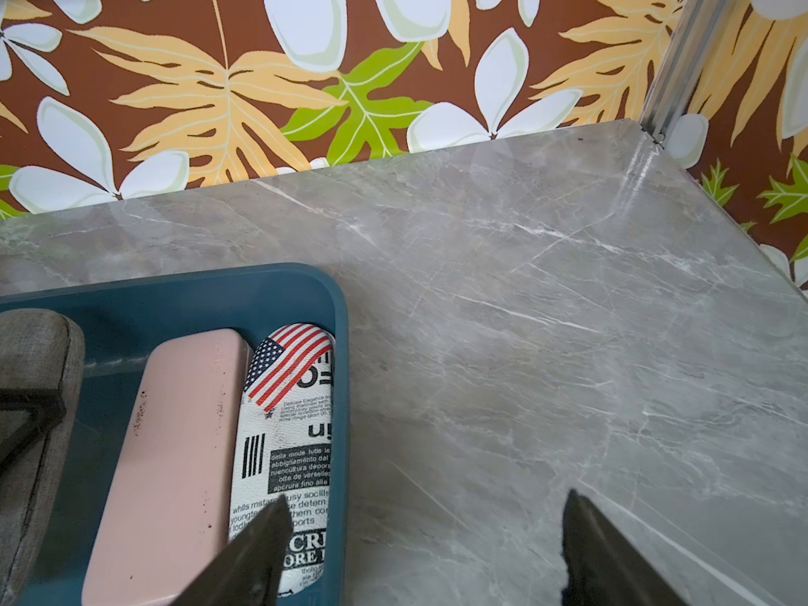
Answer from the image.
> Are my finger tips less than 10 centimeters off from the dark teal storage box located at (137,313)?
no
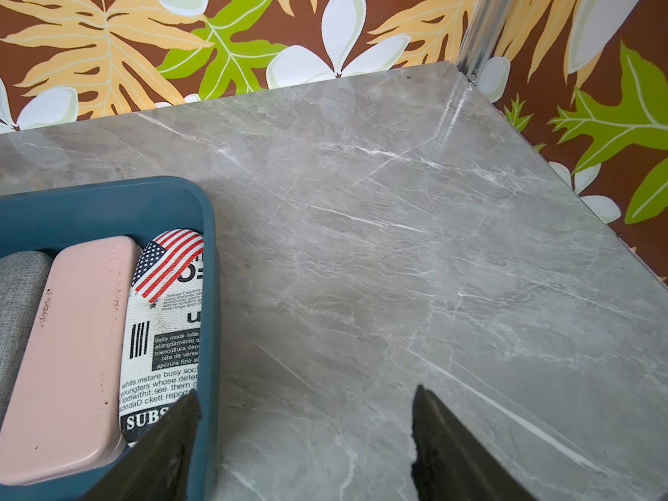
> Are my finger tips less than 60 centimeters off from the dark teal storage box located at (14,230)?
yes
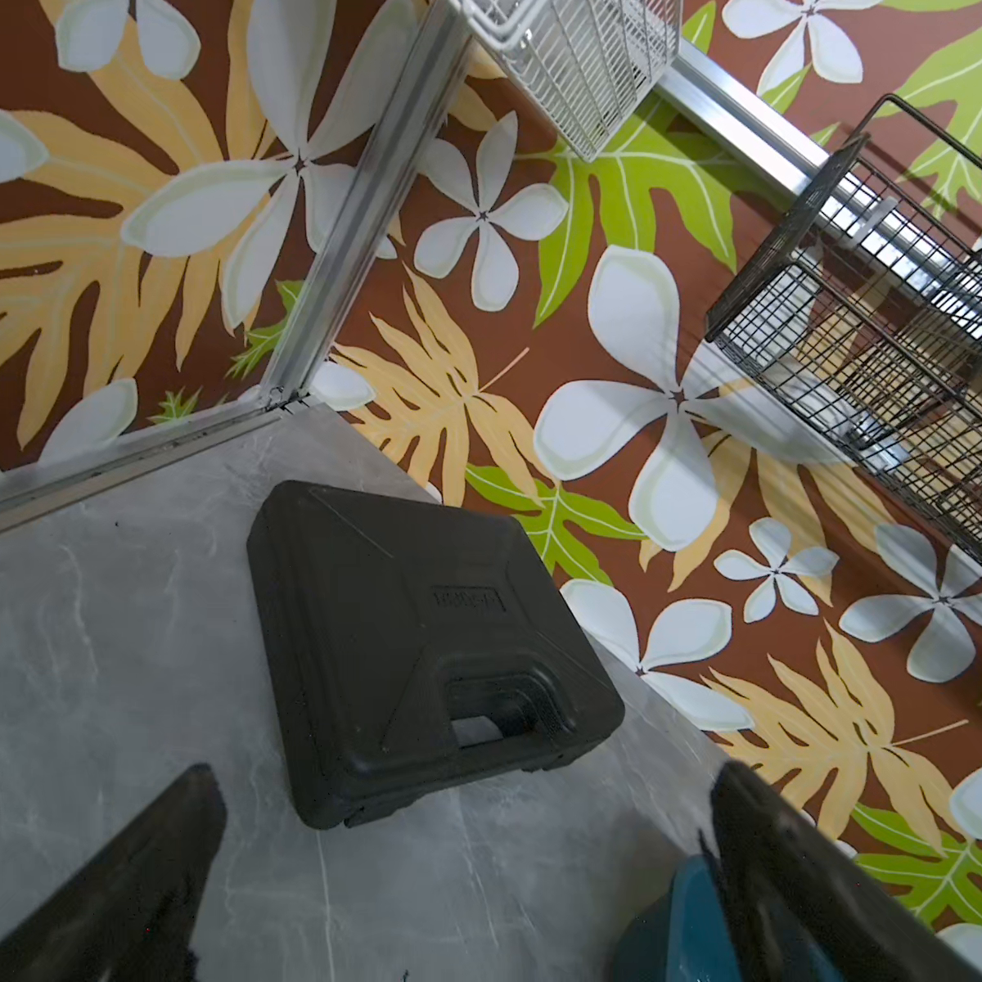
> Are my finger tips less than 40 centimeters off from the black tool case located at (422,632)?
yes
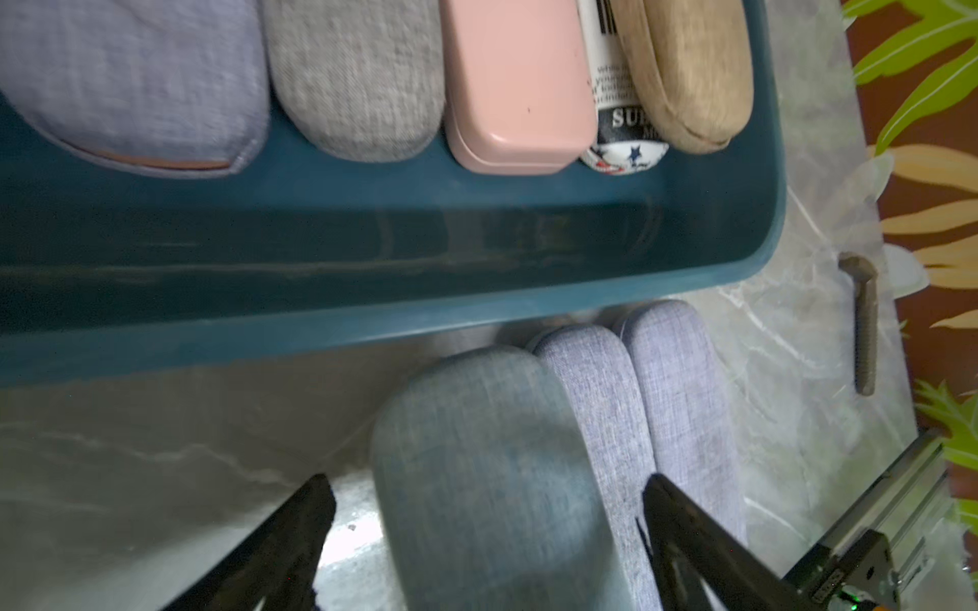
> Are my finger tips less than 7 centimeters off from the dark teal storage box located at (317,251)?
no
